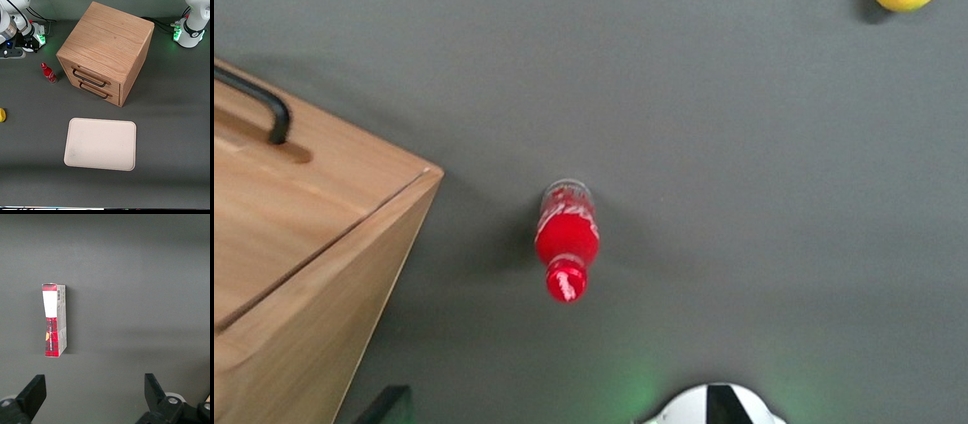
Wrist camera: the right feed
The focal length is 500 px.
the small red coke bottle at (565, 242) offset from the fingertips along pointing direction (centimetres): 22.3
